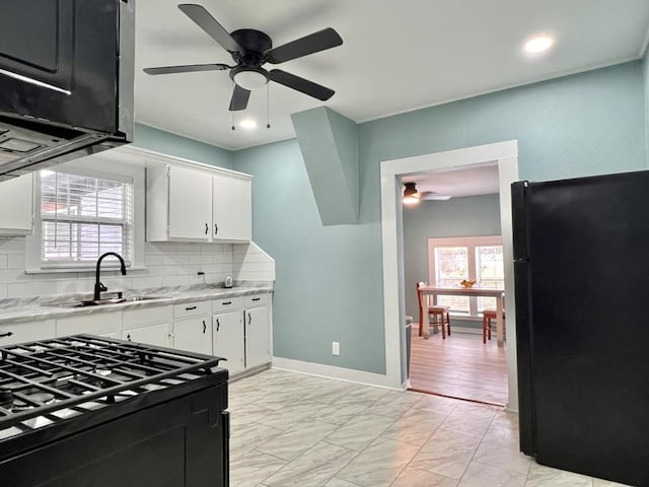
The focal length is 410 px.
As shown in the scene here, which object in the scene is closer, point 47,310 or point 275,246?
point 47,310

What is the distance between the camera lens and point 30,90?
2.05 feet

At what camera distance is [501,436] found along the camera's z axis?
2818 millimetres

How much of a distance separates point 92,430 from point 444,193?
6.88m

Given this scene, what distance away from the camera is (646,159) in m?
2.82

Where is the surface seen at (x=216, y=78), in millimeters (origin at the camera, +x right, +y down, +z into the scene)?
(-808, -1233, 3037)

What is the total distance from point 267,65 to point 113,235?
2.19 metres

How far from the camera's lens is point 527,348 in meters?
2.48

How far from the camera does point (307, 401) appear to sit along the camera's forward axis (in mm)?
3553

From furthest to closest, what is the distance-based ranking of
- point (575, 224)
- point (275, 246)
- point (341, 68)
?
point (275, 246) → point (341, 68) → point (575, 224)

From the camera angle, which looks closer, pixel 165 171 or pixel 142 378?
pixel 142 378

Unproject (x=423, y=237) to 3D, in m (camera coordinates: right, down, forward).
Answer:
(1.92, -0.11, 7.89)

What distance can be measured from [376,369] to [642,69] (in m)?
3.16

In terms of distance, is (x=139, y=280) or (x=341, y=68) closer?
(x=341, y=68)

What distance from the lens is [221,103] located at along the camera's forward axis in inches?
139

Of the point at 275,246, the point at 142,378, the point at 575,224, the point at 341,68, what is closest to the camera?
the point at 142,378

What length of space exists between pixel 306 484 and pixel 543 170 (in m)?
2.78

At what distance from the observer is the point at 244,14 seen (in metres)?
2.28

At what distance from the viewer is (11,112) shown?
61 centimetres

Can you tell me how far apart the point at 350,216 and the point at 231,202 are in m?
1.38

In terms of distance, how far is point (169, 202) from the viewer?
390 centimetres

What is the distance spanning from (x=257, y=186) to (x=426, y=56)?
8.54 feet

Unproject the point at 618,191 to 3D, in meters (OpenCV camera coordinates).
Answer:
(1.62, -0.29, 2.24)
